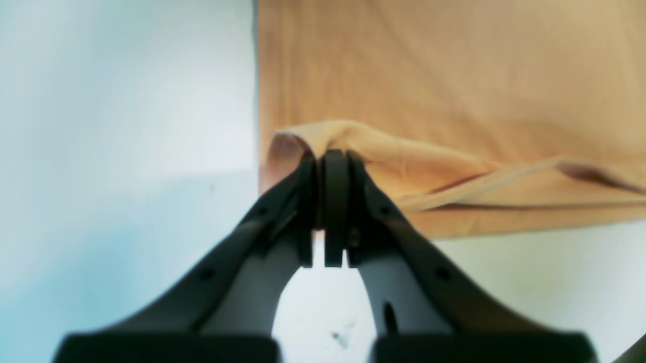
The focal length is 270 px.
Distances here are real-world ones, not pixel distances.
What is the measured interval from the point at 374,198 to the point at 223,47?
148 millimetres

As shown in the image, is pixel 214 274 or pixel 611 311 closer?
pixel 214 274

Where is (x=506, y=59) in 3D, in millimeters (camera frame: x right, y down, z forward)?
(141, -99, 215)

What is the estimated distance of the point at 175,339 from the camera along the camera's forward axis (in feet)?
0.13

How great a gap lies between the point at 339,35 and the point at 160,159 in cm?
14.5

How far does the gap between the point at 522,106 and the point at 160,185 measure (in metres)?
0.26

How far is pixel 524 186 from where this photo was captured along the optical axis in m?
0.20

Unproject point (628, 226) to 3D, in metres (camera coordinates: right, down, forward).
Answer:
(0.256, 0.036, 0.229)

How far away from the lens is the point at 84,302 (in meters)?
0.15

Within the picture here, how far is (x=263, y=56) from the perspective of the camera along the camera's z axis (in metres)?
0.18

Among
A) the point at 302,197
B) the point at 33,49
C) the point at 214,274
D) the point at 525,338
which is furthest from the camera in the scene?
the point at 33,49

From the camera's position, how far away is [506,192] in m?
0.20

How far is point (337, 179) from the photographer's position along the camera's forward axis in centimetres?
9.7

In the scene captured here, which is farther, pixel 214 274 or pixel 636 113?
pixel 636 113

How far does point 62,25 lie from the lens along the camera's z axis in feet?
0.52

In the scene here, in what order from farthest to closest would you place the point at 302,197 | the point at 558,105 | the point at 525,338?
1. the point at 558,105
2. the point at 302,197
3. the point at 525,338

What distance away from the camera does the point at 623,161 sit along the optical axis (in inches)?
8.68

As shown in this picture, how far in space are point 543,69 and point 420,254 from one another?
0.24 m

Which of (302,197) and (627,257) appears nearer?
(302,197)

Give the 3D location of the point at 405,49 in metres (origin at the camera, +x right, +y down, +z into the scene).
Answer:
(0.056, -0.100, 0.201)

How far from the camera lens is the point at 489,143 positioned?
0.667ft

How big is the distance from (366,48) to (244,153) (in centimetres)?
11.4

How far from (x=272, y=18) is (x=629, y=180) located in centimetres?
30.2
